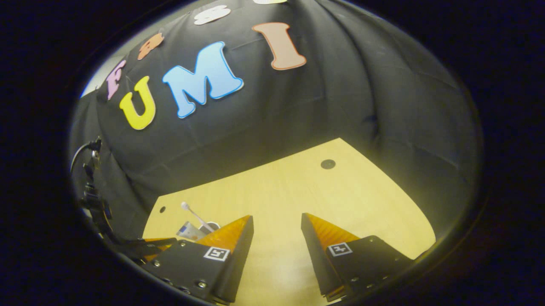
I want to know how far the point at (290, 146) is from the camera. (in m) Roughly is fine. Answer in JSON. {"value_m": 0.61}
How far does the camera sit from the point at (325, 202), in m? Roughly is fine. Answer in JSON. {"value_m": 0.33}
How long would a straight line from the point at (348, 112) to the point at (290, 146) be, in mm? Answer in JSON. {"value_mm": 335}
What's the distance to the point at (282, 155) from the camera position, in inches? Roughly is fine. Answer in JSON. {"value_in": 25}
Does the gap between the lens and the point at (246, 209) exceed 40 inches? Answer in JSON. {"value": false}
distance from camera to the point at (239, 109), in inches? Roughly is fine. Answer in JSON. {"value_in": 19}
